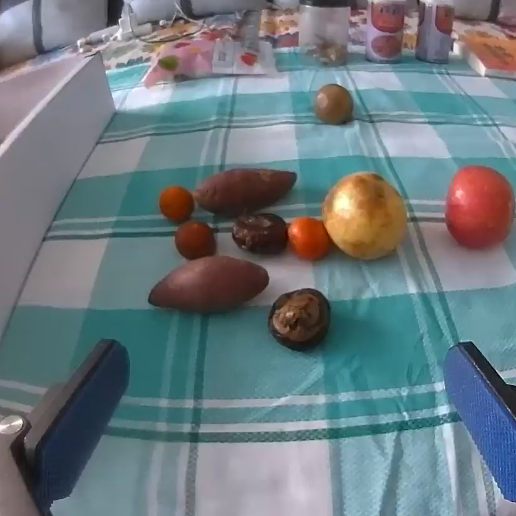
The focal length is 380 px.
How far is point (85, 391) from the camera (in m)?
0.08
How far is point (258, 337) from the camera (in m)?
0.25
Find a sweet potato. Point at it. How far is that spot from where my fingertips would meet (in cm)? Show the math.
Where the fingertips would meet: at (284, 334), depth ~ 13.1 cm
Sweet potato: at (214, 284), depth ~ 25.0 cm
Ahead = object depth - fingertip depth = 25.0 - 13.1 = 11.9 cm
Right of the fingertips ~ -4.6 cm
Down from the fingertips ~ -0.2 cm
Straight-line distance = sqrt(ahead**2 + right**2 + down**2) = sqrt(11.9**2 + (-4.6)**2 + (-0.2)**2) = 12.8 cm
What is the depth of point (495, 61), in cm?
57.3
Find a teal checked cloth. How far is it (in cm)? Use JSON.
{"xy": [242, 452], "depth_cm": 19.7}
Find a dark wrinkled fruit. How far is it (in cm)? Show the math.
Pixel: (263, 234)
Edges: (232, 233), (287, 233)
Size in the image = 287 - 232 = 55 px
True size ~ 4.3 cm
Depth = focal length * true size / size in the image = 380 * 4.3 / 55 = 29.7 cm
